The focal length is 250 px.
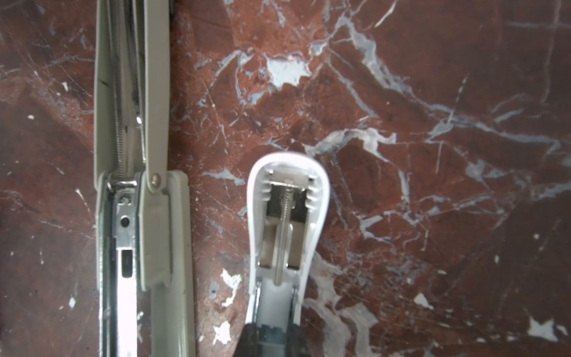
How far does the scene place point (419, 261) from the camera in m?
0.117

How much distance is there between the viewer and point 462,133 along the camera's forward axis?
120 mm

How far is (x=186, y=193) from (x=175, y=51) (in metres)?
0.070

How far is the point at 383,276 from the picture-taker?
11.6 centimetres

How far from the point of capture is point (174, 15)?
0.130 metres

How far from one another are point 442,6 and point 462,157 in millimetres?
66

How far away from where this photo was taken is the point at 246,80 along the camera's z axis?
0.414ft

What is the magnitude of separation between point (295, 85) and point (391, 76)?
0.147ft

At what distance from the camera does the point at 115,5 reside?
10.5cm

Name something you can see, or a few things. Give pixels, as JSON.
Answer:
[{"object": "small white stapler", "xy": [287, 200]}]

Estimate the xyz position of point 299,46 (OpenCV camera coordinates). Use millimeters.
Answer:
(6, -60, 126)

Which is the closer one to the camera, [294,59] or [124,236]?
[124,236]

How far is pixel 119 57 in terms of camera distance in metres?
0.105

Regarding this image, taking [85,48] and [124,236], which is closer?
[124,236]

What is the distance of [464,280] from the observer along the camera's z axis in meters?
0.115

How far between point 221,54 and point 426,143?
10.7 cm

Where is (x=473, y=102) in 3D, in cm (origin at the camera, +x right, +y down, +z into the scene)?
(8.4, -3.2, 12.1)
